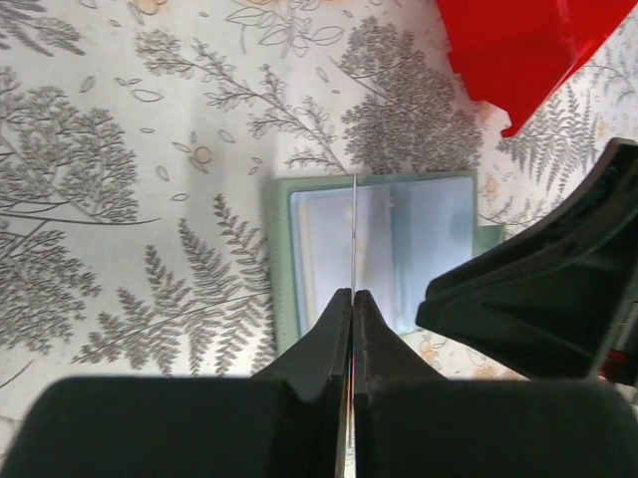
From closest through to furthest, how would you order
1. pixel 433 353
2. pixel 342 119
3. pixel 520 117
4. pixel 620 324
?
1. pixel 620 324
2. pixel 342 119
3. pixel 520 117
4. pixel 433 353

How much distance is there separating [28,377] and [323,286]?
0.134 meters

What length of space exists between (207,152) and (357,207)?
0.287ft

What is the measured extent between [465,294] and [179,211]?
13.3cm

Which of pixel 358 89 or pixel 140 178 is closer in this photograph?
pixel 140 178

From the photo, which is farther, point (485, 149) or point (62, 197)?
point (485, 149)

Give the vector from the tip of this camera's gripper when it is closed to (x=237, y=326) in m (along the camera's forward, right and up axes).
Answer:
(0.067, -0.052, -0.023)

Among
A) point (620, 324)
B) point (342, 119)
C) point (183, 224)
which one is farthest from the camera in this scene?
point (342, 119)

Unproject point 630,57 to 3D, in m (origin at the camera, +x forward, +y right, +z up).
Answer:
(0.403, 0.315, 0.185)

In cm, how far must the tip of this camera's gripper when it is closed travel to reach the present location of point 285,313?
8.6

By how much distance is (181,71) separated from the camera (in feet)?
0.620

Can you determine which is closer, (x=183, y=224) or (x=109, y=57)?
(x=109, y=57)

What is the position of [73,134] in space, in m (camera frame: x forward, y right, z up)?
(0.172, -0.093, 0.039)

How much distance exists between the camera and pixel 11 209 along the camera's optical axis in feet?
0.541

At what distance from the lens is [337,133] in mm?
233

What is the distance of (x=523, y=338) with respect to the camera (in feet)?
0.601

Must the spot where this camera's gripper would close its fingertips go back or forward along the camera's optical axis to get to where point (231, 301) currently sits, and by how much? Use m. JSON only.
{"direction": "forward", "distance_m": 0.064}

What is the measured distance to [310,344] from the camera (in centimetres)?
9.6

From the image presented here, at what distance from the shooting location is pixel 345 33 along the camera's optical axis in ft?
0.750

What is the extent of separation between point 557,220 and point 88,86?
0.206 meters

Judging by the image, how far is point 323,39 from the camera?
8.74 inches

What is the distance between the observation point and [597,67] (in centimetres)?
37.1

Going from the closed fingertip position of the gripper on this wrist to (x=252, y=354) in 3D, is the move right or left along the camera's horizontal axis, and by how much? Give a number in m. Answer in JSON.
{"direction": "left", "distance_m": 0.046}

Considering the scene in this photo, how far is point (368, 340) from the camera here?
3.82 inches

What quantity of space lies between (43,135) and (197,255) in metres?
0.073

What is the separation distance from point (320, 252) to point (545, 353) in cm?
12.2

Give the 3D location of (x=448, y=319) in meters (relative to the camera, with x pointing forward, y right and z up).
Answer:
(0.199, 0.062, -0.038)
